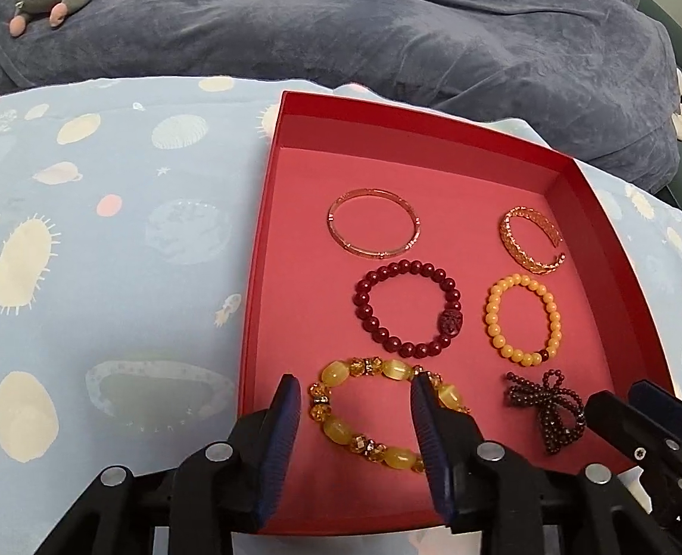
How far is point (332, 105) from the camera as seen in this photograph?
0.226 metres

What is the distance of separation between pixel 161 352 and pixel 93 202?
0.121 meters

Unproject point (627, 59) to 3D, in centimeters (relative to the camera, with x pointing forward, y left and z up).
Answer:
(75.7, -92.1, 72.3)

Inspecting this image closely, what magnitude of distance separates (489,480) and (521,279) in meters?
0.184

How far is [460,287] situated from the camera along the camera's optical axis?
0.707 feet

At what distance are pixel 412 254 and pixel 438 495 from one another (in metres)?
0.163

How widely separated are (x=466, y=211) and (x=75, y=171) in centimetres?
29.2

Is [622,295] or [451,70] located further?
[451,70]

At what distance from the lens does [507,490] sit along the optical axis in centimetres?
6.0

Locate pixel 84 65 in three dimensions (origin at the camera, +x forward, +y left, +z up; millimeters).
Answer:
(544, 555, 457)

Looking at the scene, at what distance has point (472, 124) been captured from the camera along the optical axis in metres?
0.239

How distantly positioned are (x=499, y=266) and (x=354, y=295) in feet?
0.351

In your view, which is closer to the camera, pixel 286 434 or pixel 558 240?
pixel 286 434

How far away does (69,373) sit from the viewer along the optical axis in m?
0.140

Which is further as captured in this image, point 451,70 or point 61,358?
point 451,70

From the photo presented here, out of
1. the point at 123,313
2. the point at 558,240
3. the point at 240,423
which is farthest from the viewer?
the point at 558,240

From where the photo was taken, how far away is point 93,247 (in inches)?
7.15

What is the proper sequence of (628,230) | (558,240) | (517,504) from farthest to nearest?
1. (628,230)
2. (558,240)
3. (517,504)

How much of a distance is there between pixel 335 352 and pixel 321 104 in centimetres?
16.0

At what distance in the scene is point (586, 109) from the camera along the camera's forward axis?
0.702m

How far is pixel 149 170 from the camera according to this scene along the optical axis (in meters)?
0.222

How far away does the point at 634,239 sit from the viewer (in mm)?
306

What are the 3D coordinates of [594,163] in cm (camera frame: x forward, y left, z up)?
(78.9, -68.3, 31.7)
